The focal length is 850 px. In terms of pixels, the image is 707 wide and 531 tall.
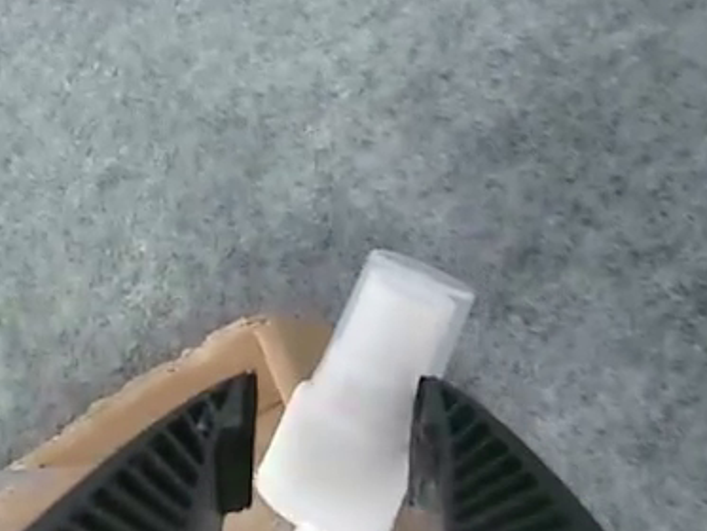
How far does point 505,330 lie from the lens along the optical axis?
0.714 feet

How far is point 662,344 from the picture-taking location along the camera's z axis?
0.199 meters

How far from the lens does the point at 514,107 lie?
22.6cm

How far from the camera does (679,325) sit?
198 millimetres

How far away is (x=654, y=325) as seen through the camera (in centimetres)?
20.1

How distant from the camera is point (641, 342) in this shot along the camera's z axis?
202 mm

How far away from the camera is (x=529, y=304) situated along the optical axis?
216 millimetres

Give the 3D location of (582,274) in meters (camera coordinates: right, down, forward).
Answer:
(0.057, 0.002, 0.211)

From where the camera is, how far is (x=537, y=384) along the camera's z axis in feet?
0.694

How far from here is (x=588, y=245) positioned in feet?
0.692
